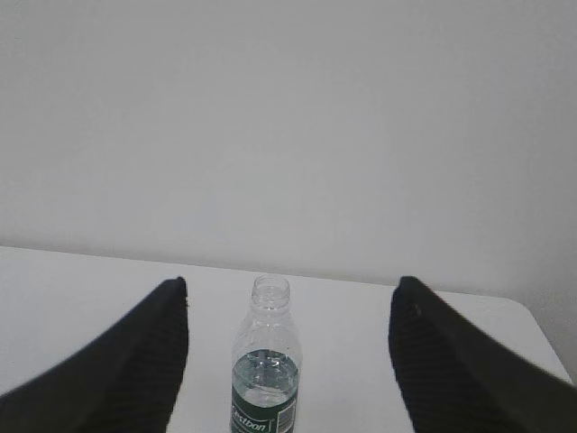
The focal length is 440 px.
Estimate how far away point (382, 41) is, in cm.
51.0
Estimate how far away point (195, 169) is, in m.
0.61
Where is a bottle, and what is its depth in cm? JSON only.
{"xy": [266, 362], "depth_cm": 34.3}
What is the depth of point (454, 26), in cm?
49.5
